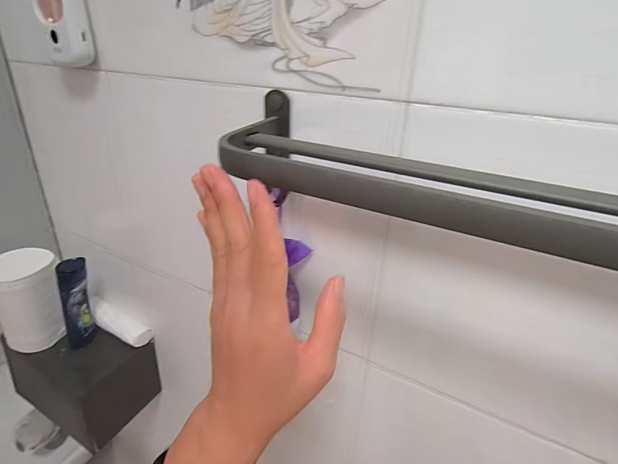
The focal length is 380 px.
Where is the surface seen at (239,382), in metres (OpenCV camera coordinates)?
(-0.043, 0.092, 0.236)

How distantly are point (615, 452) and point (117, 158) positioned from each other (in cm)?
70.6

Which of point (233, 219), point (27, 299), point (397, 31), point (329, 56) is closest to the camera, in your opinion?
point (233, 219)

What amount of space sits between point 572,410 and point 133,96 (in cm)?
53.5

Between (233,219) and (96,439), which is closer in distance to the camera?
(233,219)

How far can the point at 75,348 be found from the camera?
55.2 cm

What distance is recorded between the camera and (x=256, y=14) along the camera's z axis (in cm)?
28.6

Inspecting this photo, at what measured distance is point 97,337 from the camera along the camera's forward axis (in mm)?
568

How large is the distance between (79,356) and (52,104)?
1.231 feet

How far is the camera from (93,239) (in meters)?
0.62

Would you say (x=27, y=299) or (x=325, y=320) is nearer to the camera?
(x=325, y=320)

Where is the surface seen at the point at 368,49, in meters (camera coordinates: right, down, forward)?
(0.042, -0.129, 0.261)

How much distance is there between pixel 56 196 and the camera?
0.58 meters

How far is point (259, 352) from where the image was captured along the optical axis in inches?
8.74

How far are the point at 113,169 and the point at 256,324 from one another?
1.746 ft

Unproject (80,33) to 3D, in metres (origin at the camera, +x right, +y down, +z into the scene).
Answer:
(-0.232, -0.201, 0.357)

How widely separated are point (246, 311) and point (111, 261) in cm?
50.9

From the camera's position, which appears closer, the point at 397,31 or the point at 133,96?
the point at 397,31

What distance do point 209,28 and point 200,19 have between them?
0.01 m

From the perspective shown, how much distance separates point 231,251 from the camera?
0.23 metres

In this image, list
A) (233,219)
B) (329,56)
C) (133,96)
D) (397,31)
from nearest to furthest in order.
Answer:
(233,219) → (397,31) → (329,56) → (133,96)

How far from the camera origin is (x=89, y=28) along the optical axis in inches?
14.32

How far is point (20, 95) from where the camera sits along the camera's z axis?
49.2 cm
